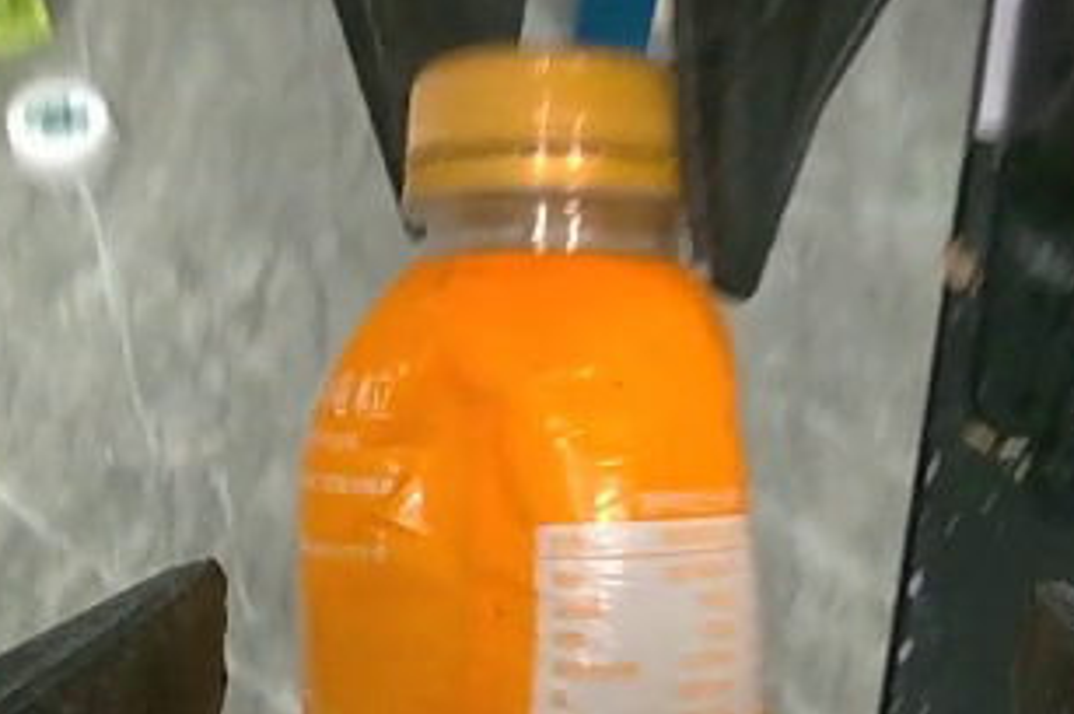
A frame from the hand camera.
Query: Ignoring how they appear in the image, which is bigger: the small white disc located at [61, 120] or the stubby orange bottle located at [526, 561]?
Result: the stubby orange bottle
Query: On the screen, to get to the stubby orange bottle located at [526, 561], which vertical direction does the cap located at [505, 120] need to take?
Result: down
Query: If the small white disc located at [61, 120] were picked up and set down at the cap located at [505, 120], which way would it have moved across the image: left or right?
Result: right
